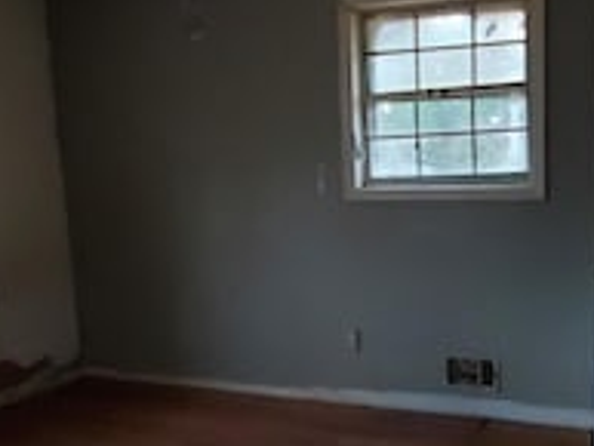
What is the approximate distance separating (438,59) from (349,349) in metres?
1.41

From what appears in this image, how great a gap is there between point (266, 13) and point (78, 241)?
1.63 meters

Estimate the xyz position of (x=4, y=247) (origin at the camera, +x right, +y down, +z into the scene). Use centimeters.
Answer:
(-143, 13, 428)

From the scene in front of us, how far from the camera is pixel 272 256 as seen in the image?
4142mm

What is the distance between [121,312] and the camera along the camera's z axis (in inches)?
181

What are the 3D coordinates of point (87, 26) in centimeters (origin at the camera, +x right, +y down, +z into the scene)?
(-104, -98, 443)

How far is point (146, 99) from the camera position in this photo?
14.2ft

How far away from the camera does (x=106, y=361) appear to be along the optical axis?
15.4 feet

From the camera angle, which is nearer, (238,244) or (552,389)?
(552,389)

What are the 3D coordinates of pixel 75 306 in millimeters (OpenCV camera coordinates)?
(-1200, 466, 4696)

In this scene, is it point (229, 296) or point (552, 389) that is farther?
point (229, 296)

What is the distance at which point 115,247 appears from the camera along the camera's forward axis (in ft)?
15.0

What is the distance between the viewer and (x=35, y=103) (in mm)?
4447

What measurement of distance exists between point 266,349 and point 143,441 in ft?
2.74

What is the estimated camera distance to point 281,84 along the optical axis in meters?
3.99

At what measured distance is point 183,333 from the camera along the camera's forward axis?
14.6 ft

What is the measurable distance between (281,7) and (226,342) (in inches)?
65.8

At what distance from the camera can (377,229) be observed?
12.7ft

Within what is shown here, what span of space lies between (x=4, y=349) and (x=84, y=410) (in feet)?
1.72

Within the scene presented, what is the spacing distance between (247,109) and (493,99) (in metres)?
1.18
